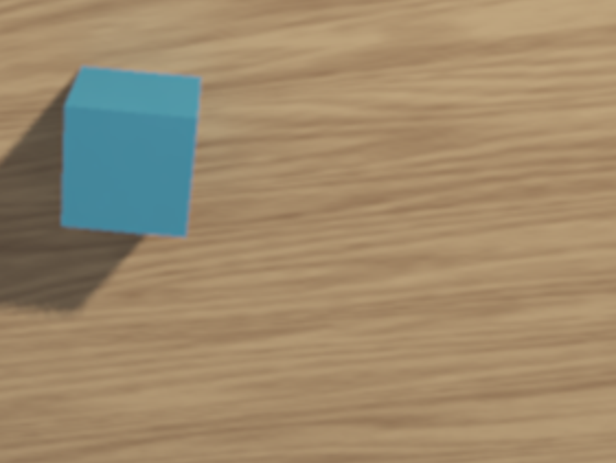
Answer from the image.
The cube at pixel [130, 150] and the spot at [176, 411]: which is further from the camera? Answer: The spot at [176, 411] is more distant.
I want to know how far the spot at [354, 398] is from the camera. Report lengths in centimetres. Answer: 28.9 cm or so.
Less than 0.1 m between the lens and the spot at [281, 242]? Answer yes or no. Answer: No.
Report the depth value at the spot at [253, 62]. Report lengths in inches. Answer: Close to 9.5 in.
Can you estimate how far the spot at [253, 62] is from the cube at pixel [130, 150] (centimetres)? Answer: It's about 4.3 cm.
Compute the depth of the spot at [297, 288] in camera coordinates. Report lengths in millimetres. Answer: Maybe 271 mm.
